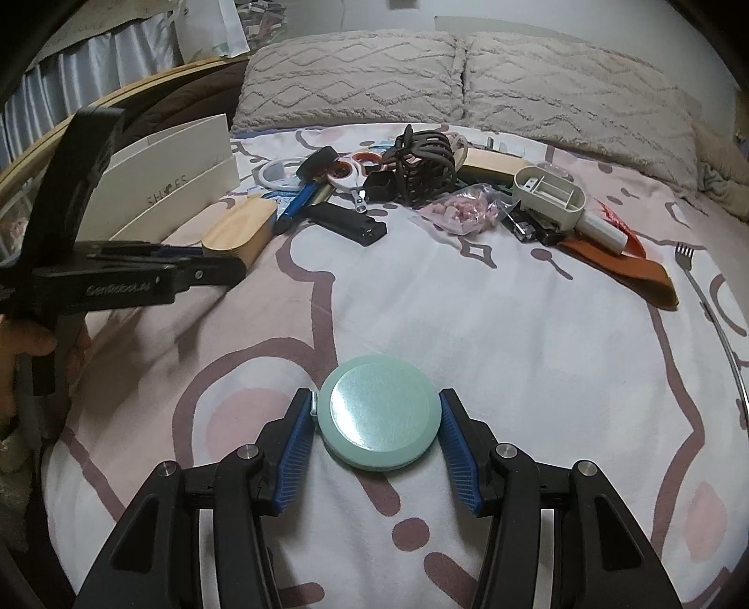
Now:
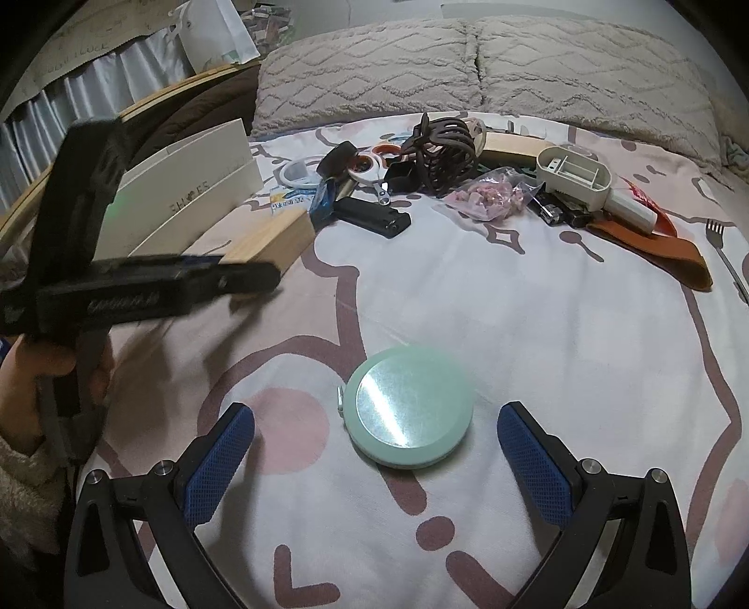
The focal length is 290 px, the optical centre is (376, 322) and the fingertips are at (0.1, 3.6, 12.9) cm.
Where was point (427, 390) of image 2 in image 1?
[398, 398]
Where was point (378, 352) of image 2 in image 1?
[352, 358]
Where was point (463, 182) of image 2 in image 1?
[440, 196]
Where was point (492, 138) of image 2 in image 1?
[472, 154]
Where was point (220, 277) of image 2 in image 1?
[196, 270]
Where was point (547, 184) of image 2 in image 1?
[522, 203]
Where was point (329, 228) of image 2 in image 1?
[306, 233]
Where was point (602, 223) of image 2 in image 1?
[573, 242]
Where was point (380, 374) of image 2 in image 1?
[353, 380]
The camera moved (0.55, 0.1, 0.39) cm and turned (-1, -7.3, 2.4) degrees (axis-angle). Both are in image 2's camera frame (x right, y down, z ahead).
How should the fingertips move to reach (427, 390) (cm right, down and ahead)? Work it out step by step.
In image 1: (398, 398)
Lens distortion: too large to triangulate
Depth by eye ≈ 10.5 cm
Right of the camera = (x − centre x) × depth / focal length = (427 − 376) × 10.5 / 290 = 1.8 cm
Down from the camera = (y − centre y) × depth / focal length = (390 − 322) × 10.5 / 290 = 2.5 cm
From the fingertips = (right, down, depth) − fingertips = (1.8, 2.5, 10.5) − (0.1, 3.6, 12.9) = (1.7, -1.1, -2.4) cm
Between the fingers? maybe
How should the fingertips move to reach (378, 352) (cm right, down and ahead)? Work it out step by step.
In image 1: (352, 358)
Lens distortion: small
Corrected for the turn = (352, 358) rotated by (1, 7.3, -2.4) degrees = (390, 353)
Disparity in x = 390 − 378 = 12 px
Pixels from centre = 390 − 376 = 14 px
Depth = (focal length × move right − pixels from centre × move ahead) / disparity = (290 × 0.55 − 14 × 0.39) / 12 = (159.5 − 5.46) / 12 = 154.04 / 12 = 12.8 cm
Right of the camera = (x − centre x) × depth / focal length = (378 − 376) × 12.8 / 290 = 0.1 cm
Down from the camera = (y − centre y) × depth / focal length = (352 − 322) × 12.8 / 290 = 1.3 cm
From the fingertips = (right, down, depth) − fingertips = (0.1, 1.3, 12.8) − (0.1, 3.6, 12.9) = (0.0, -2.3, -0.1) cm
Between the fingers? no
